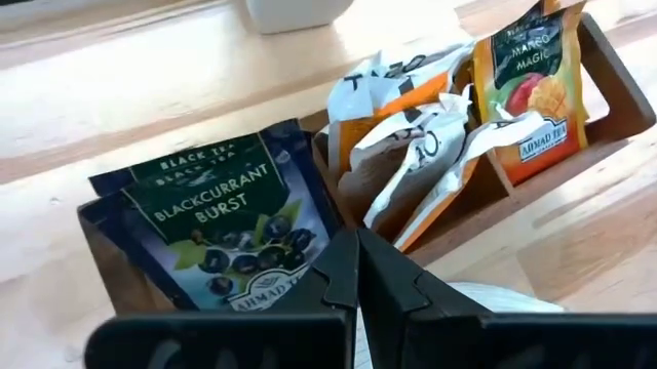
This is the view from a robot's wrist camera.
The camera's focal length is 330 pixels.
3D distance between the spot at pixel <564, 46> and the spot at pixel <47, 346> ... 10.9 inches.
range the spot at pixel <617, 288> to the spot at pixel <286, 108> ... 9.5 inches.
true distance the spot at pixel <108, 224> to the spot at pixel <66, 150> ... 3.9 inches.
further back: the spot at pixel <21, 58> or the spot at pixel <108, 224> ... The spot at pixel <21, 58>.
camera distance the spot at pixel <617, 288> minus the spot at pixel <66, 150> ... 2.0 inches.
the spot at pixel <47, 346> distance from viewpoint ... 5.6 inches.
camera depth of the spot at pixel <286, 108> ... 7.6 inches.
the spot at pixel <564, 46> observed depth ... 6.5 inches.
